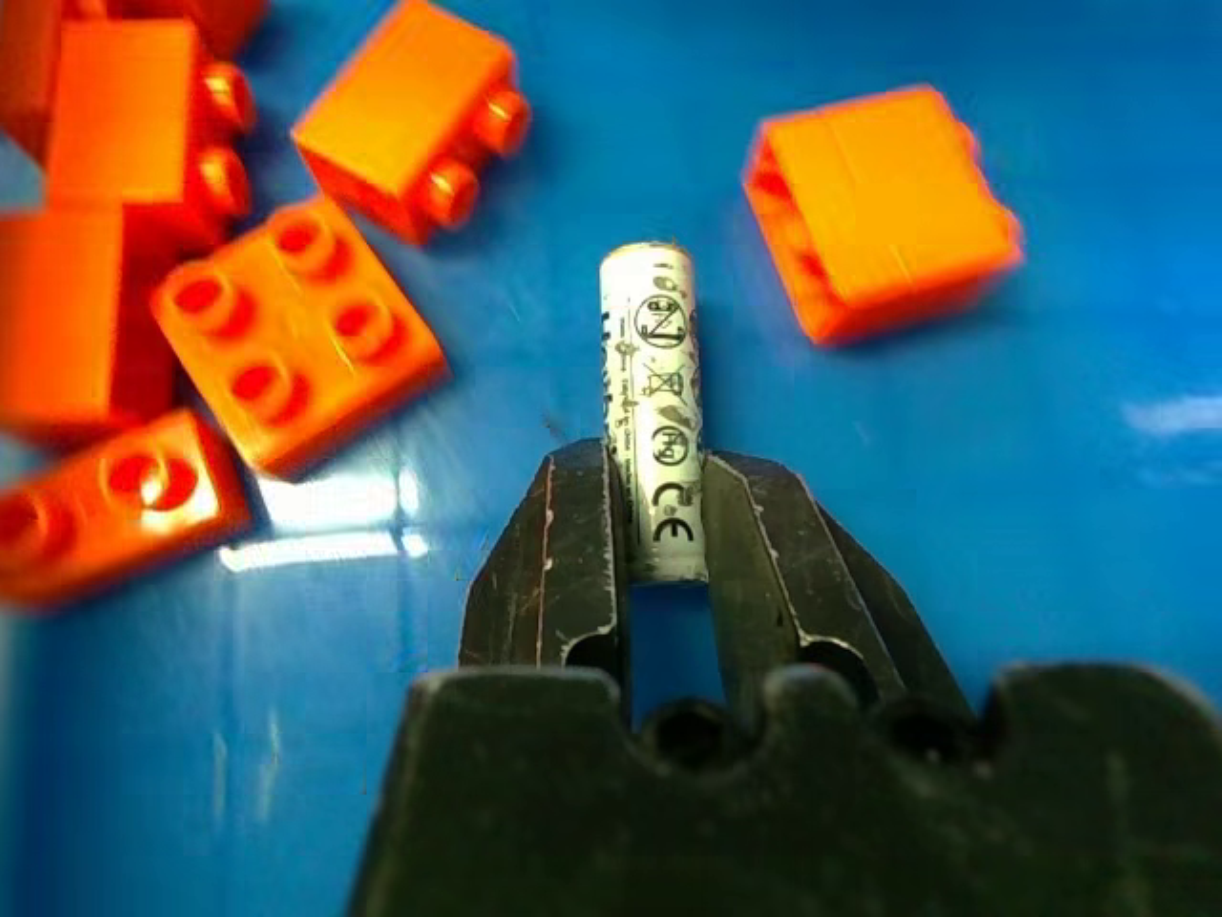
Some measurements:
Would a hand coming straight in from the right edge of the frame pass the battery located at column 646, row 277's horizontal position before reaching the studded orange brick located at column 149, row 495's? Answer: yes
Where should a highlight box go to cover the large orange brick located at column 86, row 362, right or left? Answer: left
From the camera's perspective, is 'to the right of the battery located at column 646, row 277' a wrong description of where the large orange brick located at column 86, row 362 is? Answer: yes
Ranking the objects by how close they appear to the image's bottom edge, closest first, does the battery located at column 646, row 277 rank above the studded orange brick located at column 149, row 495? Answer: no
